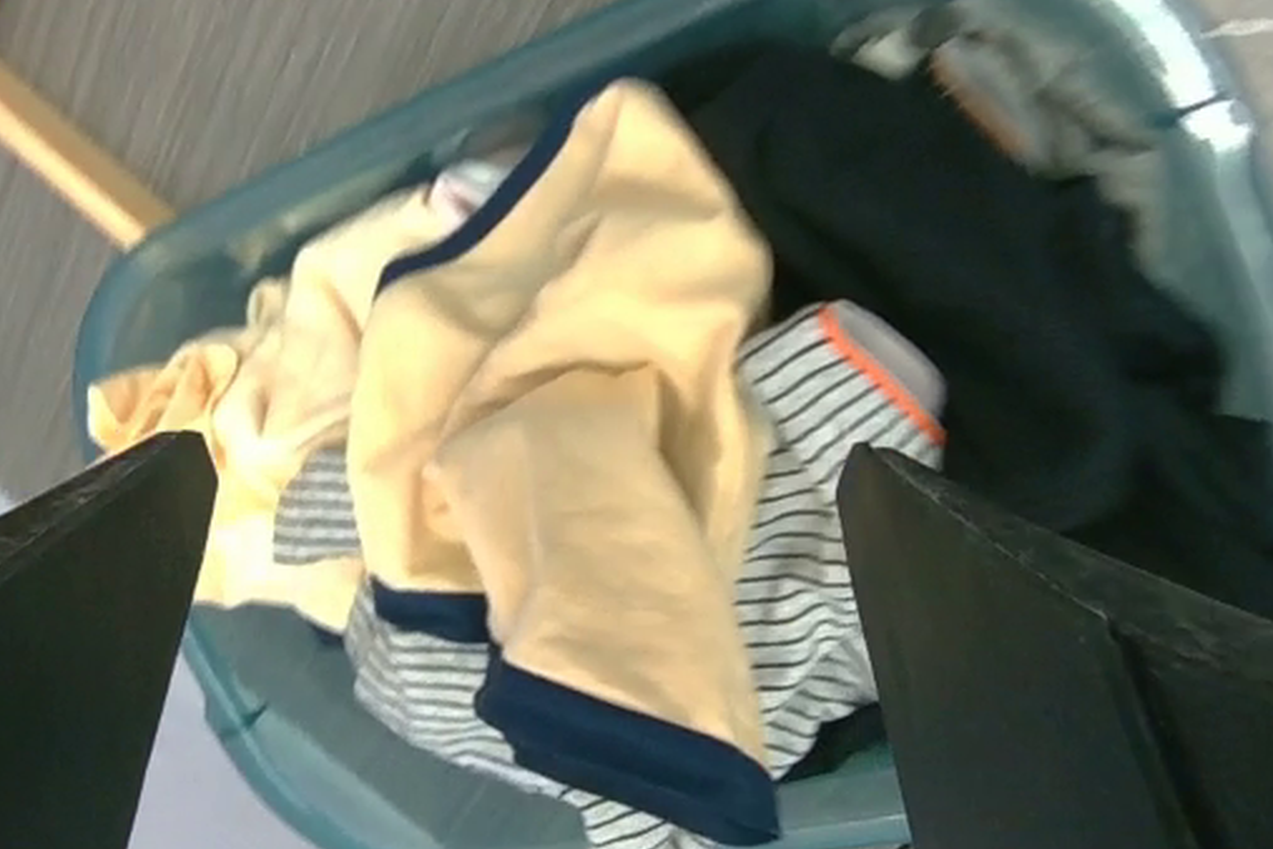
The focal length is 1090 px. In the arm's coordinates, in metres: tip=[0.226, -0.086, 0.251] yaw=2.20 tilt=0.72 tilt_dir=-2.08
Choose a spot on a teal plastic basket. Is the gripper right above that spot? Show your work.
Teal plastic basket: at (415, 820)
Spot straight below the gripper: (710, 293)
Offset right in the image ≈ -0.107 m
Offset up in the image ≈ -0.207 m
Image right, in the arm's axes = (cos(yaw), sin(yaw)) = (cos(2.20), sin(2.20)) = (-0.589, 0.808)
Image up, in the arm's axes = (-sin(yaw), cos(yaw)) = (-0.808, -0.589)
Move = offset right × image right + offset up × image up = -0.107 × (-0.589, 0.808) + (-0.207) × (-0.808, -0.589) = (0.230, 0.035) m
Goal = tip + move = (0.226, -0.086) + (0.230, 0.035) = (0.456, -0.051) m
Distance to move = √(0.230² + 0.035²) = 0.233 m
Lined up (within 0.02 m)? 0.233 ≥ 0.02, so no
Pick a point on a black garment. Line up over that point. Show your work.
Black garment: at (910, 222)
Spot straight below the gripper: (710, 293)
Offset right in the image ≈ 0.046 m
Offset up in the image ≈ 0.021 m
Image right, in the arm's axes = (cos(yaw), sin(yaw)) = (cos(2.20), sin(2.20)) = (-0.589, 0.808)
Image up, in the arm's axes = (-sin(yaw), cos(yaw)) = (-0.808, -0.589)
Move = offset right × image right + offset up × image up = 0.046 × (-0.589, 0.808) + 0.021 × (-0.808, -0.589) = (-0.044, 0.025) m
Goal = tip + move = (0.226, -0.086) + (-0.044, 0.025) = (0.182, -0.061) m
Distance to move = √((-0.044)² + 0.025²) = 0.051 m
Lined up to begin with (within 0.02 m)? 0.051 ≥ 0.02, so no
